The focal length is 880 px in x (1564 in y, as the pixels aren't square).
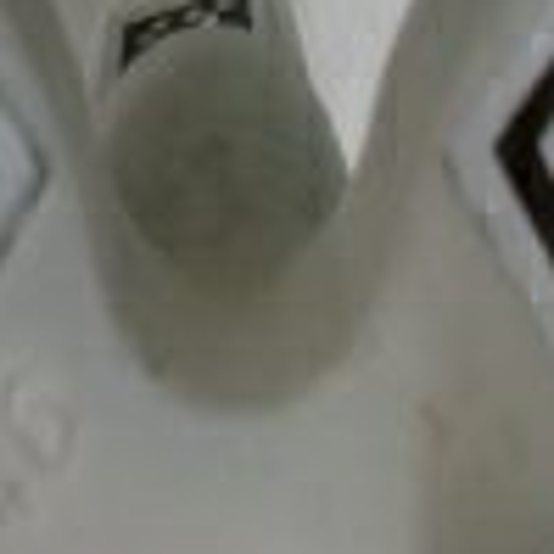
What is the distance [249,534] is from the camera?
0.231 feet

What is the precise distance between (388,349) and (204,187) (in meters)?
0.034

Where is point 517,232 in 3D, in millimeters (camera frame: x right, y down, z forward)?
(17, -2, 64)

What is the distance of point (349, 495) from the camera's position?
2.77 inches

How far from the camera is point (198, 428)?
0.067 metres

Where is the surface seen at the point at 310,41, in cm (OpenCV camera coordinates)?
(0.7, -2.7, 18.0)

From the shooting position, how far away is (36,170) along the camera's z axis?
0.060m

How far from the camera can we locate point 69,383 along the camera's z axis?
0.213 feet

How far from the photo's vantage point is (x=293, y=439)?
0.068m

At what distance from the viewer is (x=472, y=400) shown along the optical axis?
0.226 ft

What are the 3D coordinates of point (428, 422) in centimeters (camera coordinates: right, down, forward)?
(1.1, 0.6, 6.9)

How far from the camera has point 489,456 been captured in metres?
0.070

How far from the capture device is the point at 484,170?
0.207 ft
